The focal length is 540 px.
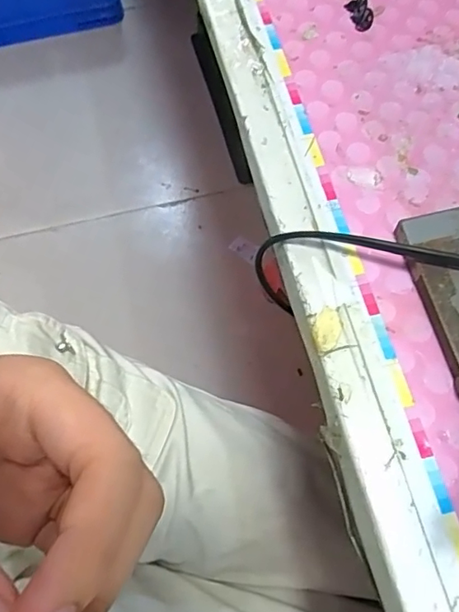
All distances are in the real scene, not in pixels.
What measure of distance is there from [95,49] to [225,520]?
129.8 centimetres

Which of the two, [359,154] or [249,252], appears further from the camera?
[249,252]

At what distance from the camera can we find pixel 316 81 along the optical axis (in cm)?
27.9

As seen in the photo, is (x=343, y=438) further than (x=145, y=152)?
No

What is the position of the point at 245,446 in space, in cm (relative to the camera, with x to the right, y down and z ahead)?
(1.2, 10.7, 41.9)

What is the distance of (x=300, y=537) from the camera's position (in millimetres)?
410

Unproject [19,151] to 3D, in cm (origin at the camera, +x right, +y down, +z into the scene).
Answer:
(-46.7, -34.4, 121.7)

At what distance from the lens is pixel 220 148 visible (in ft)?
4.164

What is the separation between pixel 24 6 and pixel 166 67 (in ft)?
1.136

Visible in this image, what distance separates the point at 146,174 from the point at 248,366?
0.480 metres

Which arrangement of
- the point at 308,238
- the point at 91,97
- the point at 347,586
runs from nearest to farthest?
the point at 308,238 → the point at 347,586 → the point at 91,97

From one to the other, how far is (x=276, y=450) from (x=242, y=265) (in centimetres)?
68.6

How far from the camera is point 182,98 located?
4.456ft

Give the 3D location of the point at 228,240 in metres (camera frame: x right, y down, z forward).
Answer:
(-0.001, -0.135, 1.100)

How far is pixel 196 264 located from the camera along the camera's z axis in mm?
1106

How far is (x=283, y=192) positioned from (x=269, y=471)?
242 millimetres

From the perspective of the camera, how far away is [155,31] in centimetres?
136.3

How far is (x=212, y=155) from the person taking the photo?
1.246 metres

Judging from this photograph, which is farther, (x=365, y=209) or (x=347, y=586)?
(x=347, y=586)

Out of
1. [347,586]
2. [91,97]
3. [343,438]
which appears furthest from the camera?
[91,97]

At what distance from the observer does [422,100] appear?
0.895ft

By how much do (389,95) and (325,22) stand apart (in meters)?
0.062

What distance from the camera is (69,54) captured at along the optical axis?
1343 mm
